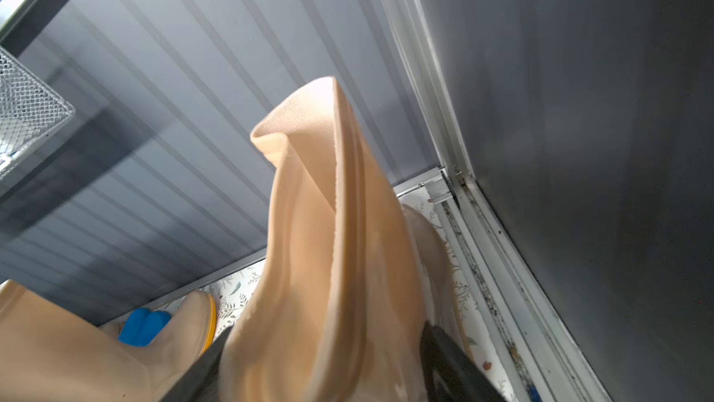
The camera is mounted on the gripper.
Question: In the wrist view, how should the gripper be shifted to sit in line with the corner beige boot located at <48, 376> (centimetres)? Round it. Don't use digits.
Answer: Left thirty-two centimetres, down twenty-two centimetres.

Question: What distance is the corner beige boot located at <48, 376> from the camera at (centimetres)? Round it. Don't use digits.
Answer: Thirty centimetres.

